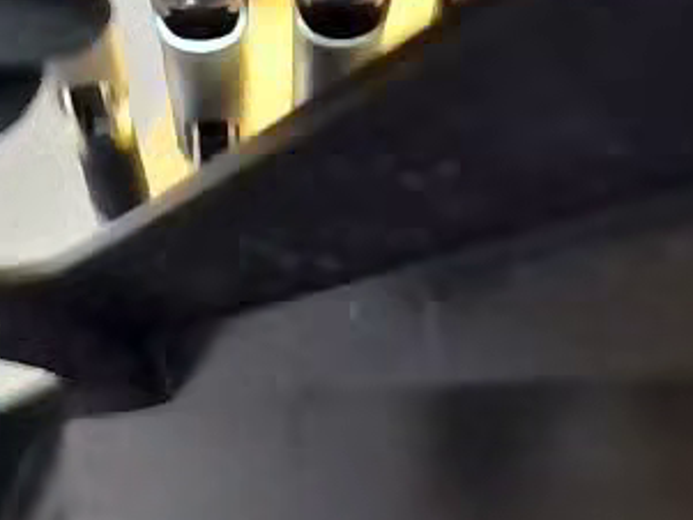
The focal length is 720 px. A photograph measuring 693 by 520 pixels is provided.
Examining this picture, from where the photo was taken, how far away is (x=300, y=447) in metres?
0.125

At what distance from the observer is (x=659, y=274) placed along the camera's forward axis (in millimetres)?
101

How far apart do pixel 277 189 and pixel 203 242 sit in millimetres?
19

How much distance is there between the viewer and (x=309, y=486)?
0.399 ft

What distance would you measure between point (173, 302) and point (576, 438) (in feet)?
0.239

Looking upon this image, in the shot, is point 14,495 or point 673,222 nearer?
point 673,222

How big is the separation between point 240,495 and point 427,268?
53mm

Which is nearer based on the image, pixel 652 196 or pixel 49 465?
pixel 652 196

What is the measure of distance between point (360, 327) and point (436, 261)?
0.018m

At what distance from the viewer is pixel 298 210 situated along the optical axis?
0.346 ft

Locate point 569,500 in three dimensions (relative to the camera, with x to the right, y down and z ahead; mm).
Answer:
(30, 32, 99)

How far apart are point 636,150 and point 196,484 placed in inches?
3.73

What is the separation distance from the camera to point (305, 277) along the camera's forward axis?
124mm

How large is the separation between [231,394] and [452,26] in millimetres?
85

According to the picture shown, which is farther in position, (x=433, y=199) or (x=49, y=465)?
(x=49, y=465)

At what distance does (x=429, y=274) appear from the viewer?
0.392 feet

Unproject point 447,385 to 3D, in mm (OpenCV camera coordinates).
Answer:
(16, 20, 114)

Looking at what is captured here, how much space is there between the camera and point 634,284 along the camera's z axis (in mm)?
103

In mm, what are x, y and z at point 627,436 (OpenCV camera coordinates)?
(36, 23, 98)

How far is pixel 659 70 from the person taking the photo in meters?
0.082

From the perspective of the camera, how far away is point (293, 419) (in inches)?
5.03
